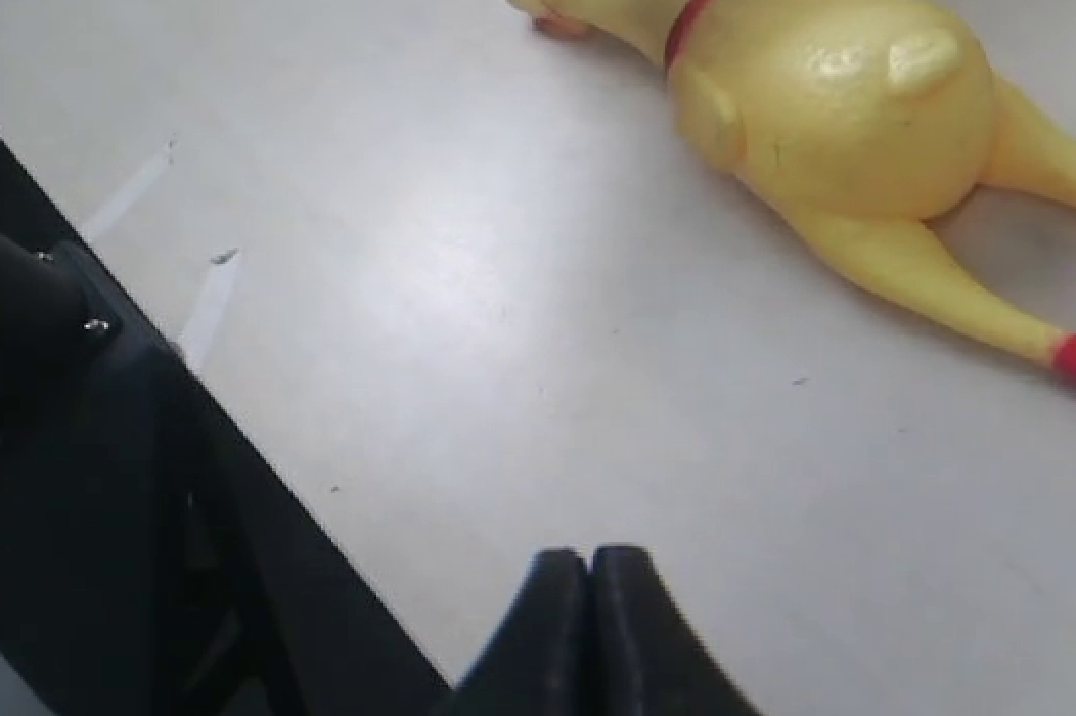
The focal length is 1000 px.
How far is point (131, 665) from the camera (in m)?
0.430
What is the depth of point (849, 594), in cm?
32.6
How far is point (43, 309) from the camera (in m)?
0.466
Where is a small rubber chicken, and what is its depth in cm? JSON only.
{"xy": [849, 99], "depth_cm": 32.9}
